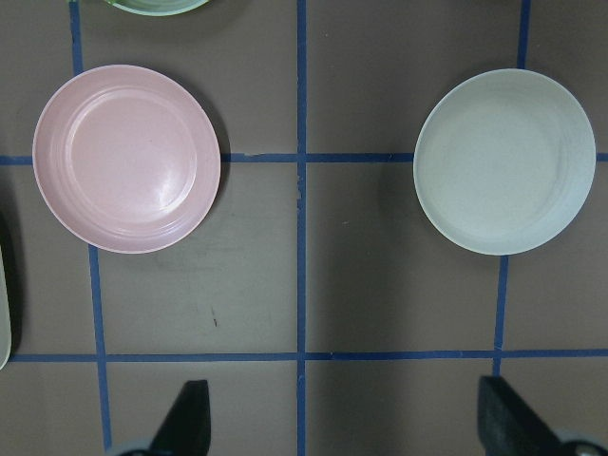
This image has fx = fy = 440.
[INFO] the pink plate at [126, 158] side relative to gripper (left/right): left
[INFO] tool tip to the cream-white plate at [503, 161] along axis (centimetres): 35.4
[INFO] the cream-white plate at [503, 161] lateral side: right
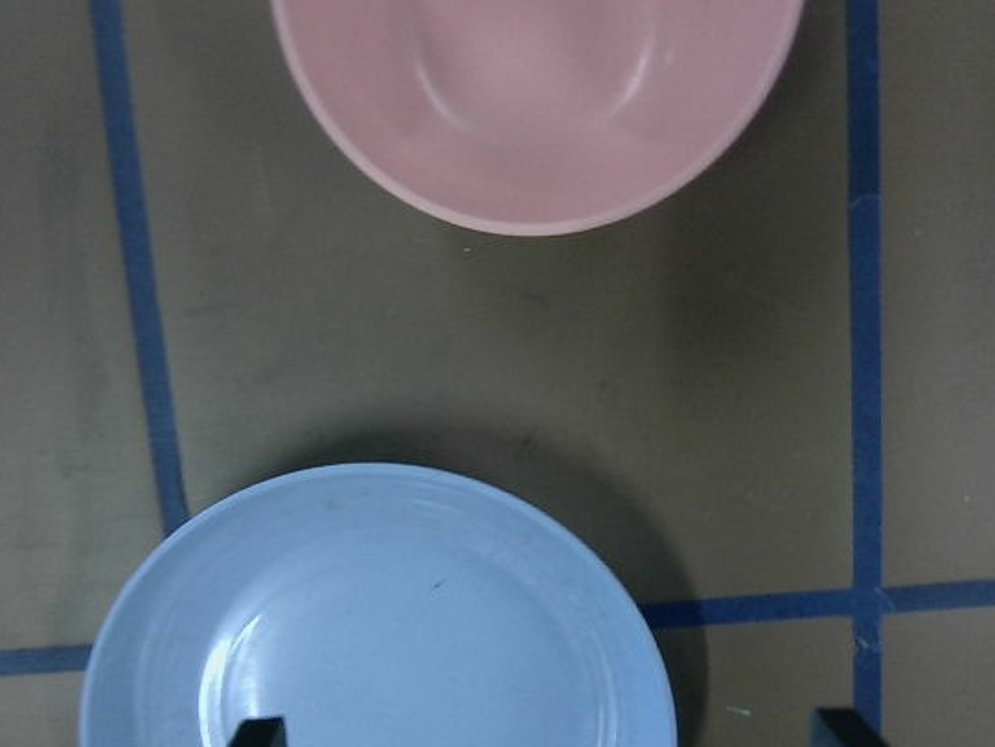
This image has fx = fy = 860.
[INFO] the blue plate at [381, 665] side relative to gripper (left/right): left
[INFO] tool tip to the pink bowl at [532, 92] along axis (centimetres): 12.7
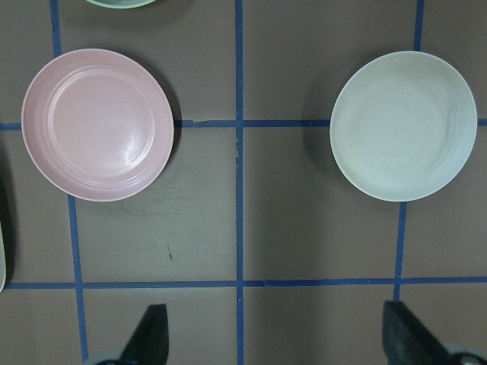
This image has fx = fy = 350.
[INFO] the pink plate at [97, 123] side relative to gripper (left/right): left
[INFO] tool tip to the pink plate at [97, 123] along axis (centimetres): 34.0
